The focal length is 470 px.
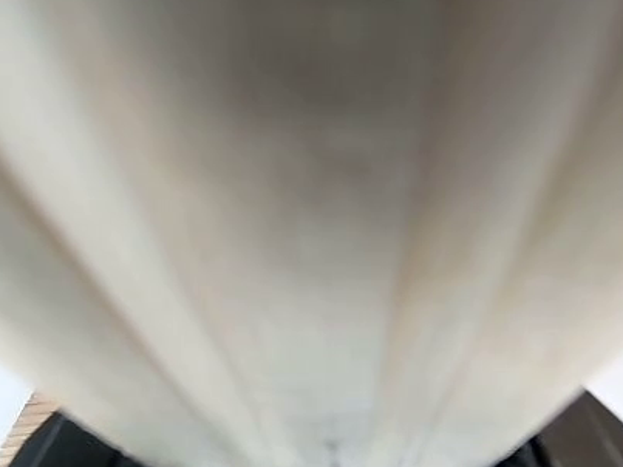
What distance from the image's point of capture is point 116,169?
0.146ft

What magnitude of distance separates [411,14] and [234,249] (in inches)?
1.01

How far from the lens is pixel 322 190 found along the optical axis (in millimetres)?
43

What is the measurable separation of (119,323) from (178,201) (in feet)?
0.056

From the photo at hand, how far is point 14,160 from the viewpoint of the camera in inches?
1.76

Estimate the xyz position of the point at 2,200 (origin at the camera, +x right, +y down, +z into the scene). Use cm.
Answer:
(-3.0, -0.3, 4.6)

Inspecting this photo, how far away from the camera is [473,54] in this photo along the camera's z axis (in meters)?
0.040

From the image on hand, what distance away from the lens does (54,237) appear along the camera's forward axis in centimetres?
4.7

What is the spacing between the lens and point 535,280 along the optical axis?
49 mm

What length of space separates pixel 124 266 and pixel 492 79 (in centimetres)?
3.9

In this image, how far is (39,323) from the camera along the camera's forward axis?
0.169 ft

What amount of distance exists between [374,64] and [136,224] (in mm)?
27

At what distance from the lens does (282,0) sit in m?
0.038

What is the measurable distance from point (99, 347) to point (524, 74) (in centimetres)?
5.1

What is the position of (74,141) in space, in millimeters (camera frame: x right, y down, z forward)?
(-22, -8, 44)

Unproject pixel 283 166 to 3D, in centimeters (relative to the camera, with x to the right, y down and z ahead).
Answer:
(-0.2, -0.6, 4.3)

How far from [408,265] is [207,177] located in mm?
21

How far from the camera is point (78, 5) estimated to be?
41 mm
